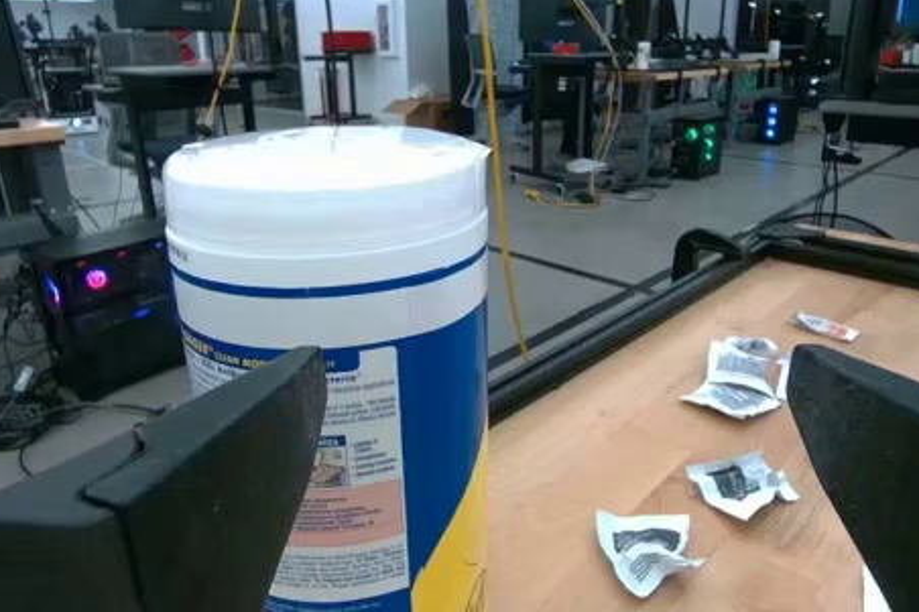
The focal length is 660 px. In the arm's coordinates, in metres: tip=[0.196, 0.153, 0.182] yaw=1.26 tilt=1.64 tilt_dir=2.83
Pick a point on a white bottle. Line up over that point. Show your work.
White bottle: pixel (336, 320)
Where the gripper would land: below the image
Gap right in the image ~ -0.053 m
Gap up in the image ~ 0.071 m
Image right, in the arm's axes = (cos(yaw), sin(yaw)) = (cos(1.26), sin(1.26)) = (0.306, 0.952)
Image up, in the arm's axes = (-sin(yaw), cos(yaw)) = (-0.952, 0.306)
Move = gap right * image right + gap up * image up = -0.053 * (0.306, 0.952) + 0.071 * (-0.952, 0.306) = (-0.084, -0.029) m
Target = tip + move = (0.196, 0.153) + (-0.084, -0.029) = (0.112, 0.124) m
Distance to move = sqrt((-0.084)**2 + (-0.029)**2) = 0.089 m
Already lined up (within 0.02 m)? 0.089 >= 0.02, so no
